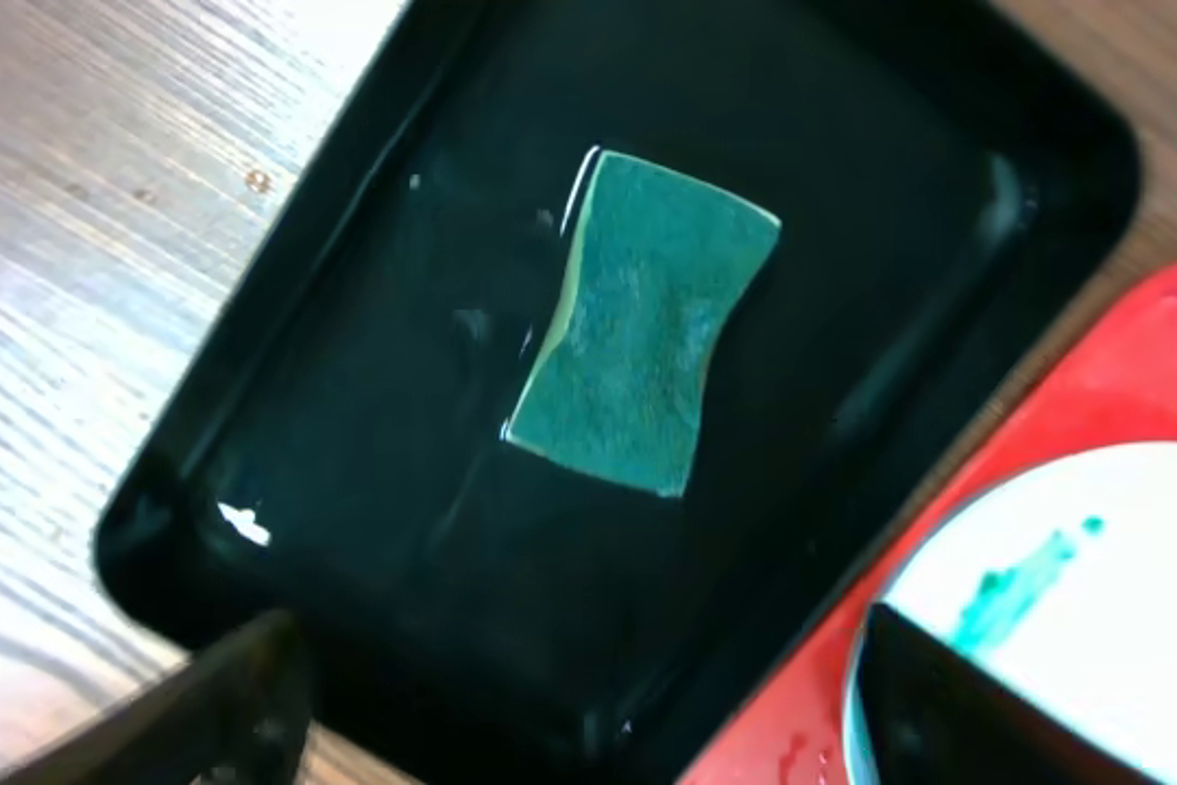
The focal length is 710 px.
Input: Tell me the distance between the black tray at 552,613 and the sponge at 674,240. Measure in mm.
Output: 135 millimetres
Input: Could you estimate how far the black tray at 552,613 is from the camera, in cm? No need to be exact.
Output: 25 centimetres
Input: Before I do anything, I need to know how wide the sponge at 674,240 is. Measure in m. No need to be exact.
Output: 0.05 metres
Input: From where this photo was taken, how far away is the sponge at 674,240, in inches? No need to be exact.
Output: 8 inches
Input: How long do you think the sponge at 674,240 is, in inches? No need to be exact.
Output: 3 inches
